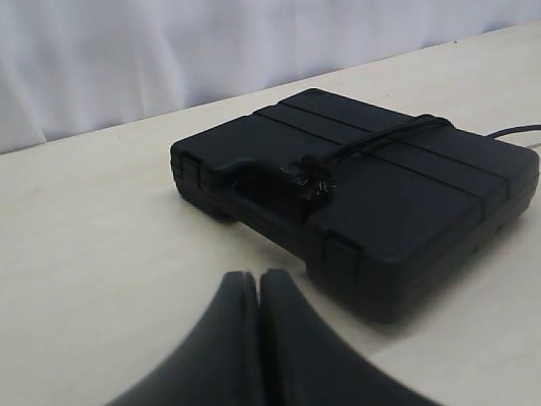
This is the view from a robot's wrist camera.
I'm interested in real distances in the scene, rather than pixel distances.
Tell me how far it is between the spot at pixel column 471, row 189 and the spot at pixel column 389, row 401. Don't use digits.
=> Thirty-four centimetres.
How far back from the lens is the spot at pixel column 278, row 348? Don't use digits.
=> Eight centimetres.
Give the range difference of the spot at pixel column 7, row 323 relative to the spot at pixel column 389, row 401. Don't use digits.
=> Thirty-one centimetres.
How far does the camera sit from the spot at pixel column 537, row 118? Don't use digits.
=> Sixty-two centimetres.
Tell me how far it is between the spot at pixel column 278, row 348 and the spot at pixel column 391, row 72. Don't use digits.
=> Seventy-five centimetres.
the spot at pixel column 391, row 72 or the spot at pixel column 66, row 111 nearer to camera
=> The spot at pixel column 66, row 111.
